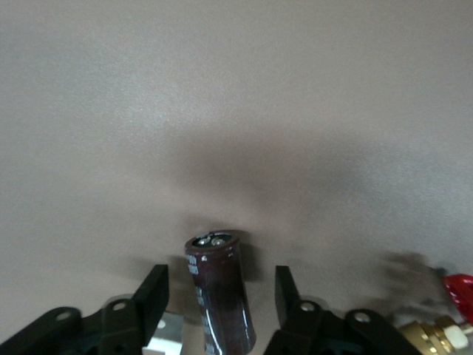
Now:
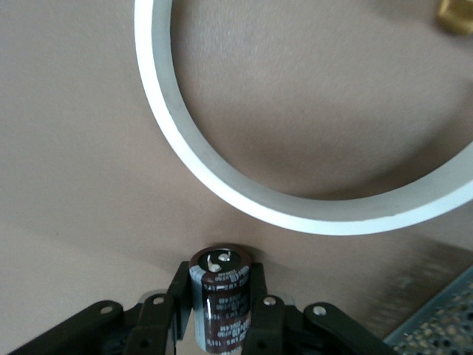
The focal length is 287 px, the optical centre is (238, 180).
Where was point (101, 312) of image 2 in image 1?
on the gripper
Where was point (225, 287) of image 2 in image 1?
moved
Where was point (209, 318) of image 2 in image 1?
moved
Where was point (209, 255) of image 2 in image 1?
moved
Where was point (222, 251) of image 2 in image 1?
moved
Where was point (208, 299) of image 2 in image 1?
moved
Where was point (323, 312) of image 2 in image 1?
on the gripper
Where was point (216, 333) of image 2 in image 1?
moved
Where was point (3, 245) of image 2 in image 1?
out of view
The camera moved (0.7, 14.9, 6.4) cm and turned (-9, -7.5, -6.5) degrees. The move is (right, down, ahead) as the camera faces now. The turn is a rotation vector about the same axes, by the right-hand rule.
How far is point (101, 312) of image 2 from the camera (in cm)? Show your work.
In image 1: it moves with the camera, so can't triangulate
Depth ≈ 10.7 cm
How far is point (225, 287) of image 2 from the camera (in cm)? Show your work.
In image 1: it moved, so can't triangulate
Depth ≈ 12.9 cm
